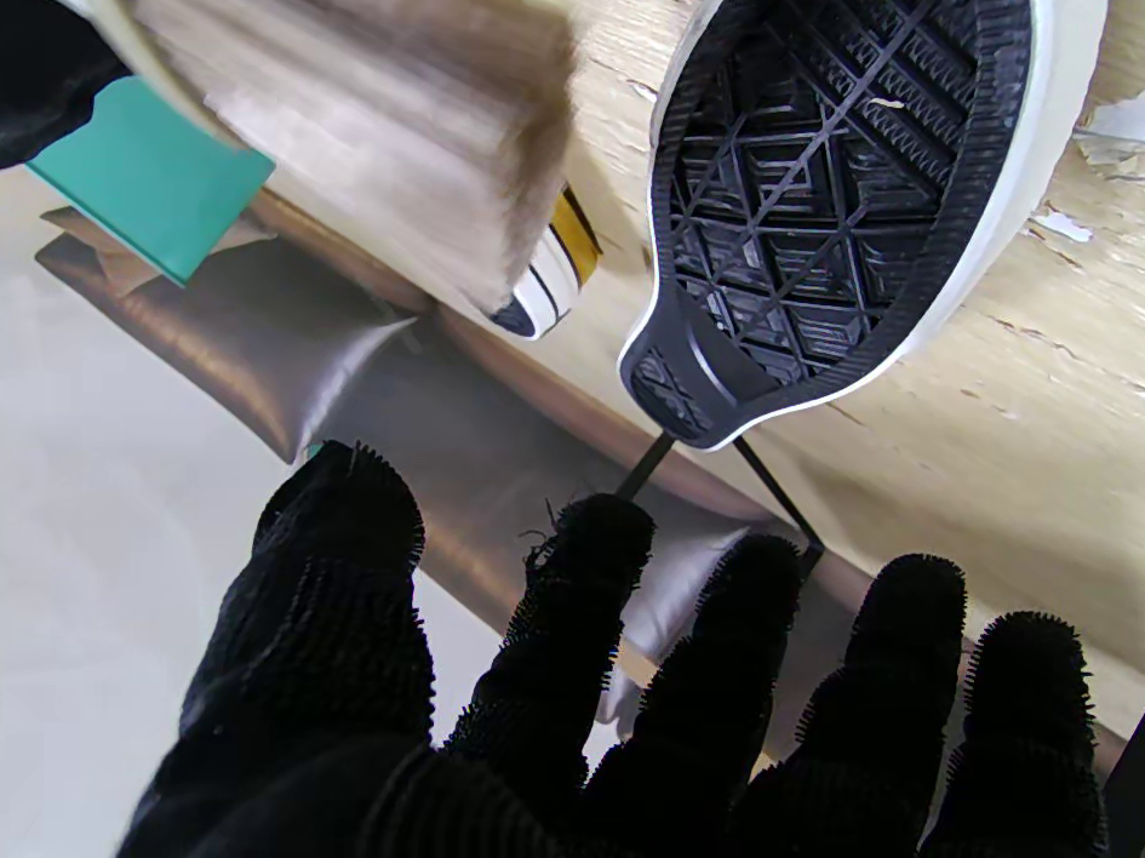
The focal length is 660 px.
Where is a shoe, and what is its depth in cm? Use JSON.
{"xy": [870, 104], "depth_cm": 12.2}
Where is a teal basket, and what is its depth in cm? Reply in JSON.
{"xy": [148, 175], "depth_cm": 47.2}
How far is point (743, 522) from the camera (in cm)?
55.6
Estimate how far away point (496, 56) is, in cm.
7.9
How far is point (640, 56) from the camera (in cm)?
21.0
